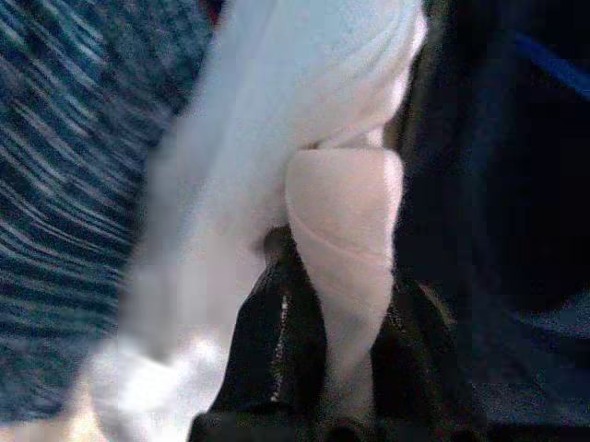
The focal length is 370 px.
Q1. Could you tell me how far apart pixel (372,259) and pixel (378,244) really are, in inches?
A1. ~0.1 in

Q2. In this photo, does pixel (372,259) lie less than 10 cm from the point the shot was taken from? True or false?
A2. True

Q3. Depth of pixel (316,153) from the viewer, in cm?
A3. ~6.7 cm

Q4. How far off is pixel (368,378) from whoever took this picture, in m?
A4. ~0.063 m

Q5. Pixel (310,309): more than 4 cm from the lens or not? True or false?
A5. True

